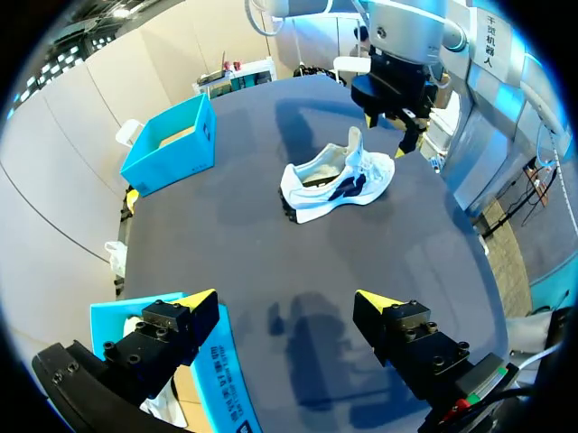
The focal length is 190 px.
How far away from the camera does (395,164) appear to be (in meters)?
0.463

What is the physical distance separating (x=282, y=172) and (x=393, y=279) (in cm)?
36.8

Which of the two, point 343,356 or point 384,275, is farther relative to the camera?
point 384,275

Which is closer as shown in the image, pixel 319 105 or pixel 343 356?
pixel 343 356

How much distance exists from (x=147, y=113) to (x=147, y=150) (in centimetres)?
209.5

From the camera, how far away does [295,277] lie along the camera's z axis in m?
0.352

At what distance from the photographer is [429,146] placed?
130.4cm

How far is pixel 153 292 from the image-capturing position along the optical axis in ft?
1.185

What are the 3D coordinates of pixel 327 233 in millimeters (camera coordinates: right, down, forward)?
(83, 25, 389)

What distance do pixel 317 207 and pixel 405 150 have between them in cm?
20.9

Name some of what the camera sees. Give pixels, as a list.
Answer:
- shoe (334, 176)

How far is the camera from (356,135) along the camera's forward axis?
321 millimetres

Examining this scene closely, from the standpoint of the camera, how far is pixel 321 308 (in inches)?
12.41

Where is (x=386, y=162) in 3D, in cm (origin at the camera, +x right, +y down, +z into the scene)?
(23.2, -13.6, 38.7)

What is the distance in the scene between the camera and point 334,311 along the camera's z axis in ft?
1.014

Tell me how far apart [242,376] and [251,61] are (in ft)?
8.782

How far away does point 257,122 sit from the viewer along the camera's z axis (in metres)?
0.645

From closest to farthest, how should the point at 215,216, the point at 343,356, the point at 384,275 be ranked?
1. the point at 343,356
2. the point at 384,275
3. the point at 215,216
